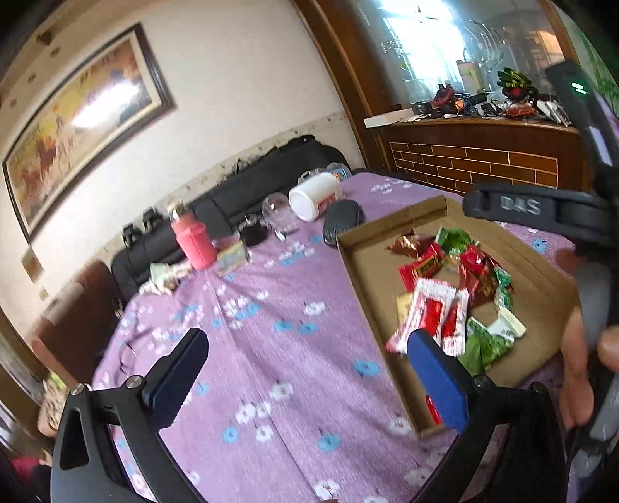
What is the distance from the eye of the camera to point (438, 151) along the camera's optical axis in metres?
0.874

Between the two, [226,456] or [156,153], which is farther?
[156,153]

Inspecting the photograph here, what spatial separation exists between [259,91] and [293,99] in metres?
0.270

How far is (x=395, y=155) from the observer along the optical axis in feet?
4.079

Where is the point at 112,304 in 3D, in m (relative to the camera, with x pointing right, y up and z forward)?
(-1.385, -0.311, 1.241)

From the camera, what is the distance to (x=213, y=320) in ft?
1.219

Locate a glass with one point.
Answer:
(276, 211)

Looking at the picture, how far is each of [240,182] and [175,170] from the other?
52.1 centimetres

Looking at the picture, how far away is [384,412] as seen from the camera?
16.6 cm

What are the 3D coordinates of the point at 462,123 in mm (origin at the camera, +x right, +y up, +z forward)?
(597, 533, 664)

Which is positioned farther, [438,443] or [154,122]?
[154,122]

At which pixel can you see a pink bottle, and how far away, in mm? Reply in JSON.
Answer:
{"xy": [190, 240], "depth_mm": 546}

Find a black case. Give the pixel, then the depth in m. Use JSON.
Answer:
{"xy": [342, 224], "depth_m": 0.408}

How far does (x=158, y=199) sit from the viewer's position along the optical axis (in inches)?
56.94

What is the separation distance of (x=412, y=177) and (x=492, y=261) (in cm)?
114.2

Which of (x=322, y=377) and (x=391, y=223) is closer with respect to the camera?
(x=322, y=377)

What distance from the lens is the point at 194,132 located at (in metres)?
1.362

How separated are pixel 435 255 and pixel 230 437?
312 mm

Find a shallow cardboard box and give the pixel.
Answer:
[358, 271]

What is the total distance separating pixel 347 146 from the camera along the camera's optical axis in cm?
172.5

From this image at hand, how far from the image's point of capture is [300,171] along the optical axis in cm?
149.5

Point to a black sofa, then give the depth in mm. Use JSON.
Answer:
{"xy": [250, 193], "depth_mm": 1455}

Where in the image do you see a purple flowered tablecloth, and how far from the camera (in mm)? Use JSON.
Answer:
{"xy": [271, 348], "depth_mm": 277}
